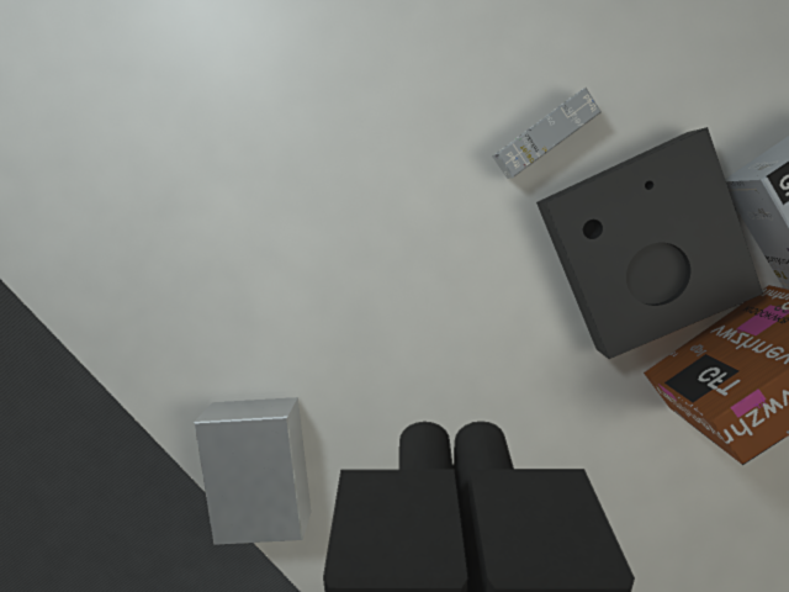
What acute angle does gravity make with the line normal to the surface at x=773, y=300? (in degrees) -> 90 degrees
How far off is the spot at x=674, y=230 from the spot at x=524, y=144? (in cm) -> 10.0 cm
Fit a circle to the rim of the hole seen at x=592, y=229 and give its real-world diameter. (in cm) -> 1.2 cm
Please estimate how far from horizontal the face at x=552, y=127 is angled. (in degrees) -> 0 degrees
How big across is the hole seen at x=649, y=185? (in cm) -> 0.5 cm
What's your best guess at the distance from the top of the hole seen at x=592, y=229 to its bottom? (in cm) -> 1.2 cm
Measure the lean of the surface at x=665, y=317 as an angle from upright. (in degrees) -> 90 degrees
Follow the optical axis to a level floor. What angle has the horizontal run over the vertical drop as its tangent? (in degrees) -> 11 degrees
